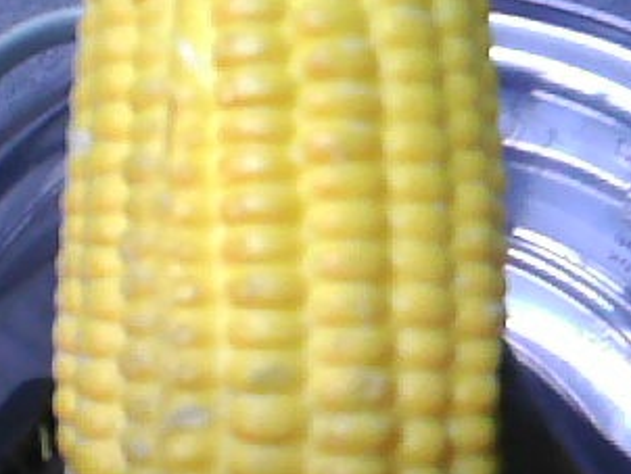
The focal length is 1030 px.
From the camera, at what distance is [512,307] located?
0.295 m

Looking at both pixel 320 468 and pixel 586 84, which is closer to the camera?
pixel 320 468

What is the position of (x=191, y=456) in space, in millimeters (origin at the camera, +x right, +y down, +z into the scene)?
(-11, 18, 88)

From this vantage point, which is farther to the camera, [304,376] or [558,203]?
[558,203]

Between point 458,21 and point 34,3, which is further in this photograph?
point 34,3

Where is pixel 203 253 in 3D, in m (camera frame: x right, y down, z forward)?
(-0.010, 0.001, 0.090)

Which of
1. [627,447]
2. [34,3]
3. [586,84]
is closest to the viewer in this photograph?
[586,84]

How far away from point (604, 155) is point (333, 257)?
18.4cm

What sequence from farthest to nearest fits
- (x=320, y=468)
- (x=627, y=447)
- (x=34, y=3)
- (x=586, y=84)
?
(x=34, y=3) > (x=627, y=447) > (x=586, y=84) > (x=320, y=468)

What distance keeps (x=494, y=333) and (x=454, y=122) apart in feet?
0.067

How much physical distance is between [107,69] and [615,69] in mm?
181

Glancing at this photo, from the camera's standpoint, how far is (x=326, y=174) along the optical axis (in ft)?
0.303

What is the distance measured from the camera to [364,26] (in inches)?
3.79

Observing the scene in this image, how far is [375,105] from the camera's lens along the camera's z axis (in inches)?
3.75

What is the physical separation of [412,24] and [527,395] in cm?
3.7

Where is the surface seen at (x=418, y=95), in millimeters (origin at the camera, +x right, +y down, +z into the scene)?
(10, -13, 98)

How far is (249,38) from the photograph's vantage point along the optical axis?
0.092 meters

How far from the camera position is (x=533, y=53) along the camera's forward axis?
0.259 metres

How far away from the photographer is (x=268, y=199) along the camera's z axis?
90 mm

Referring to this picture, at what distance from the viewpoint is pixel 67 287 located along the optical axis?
102mm

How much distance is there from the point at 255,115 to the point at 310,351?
0.021m

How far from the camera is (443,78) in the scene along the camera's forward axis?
0.100 m
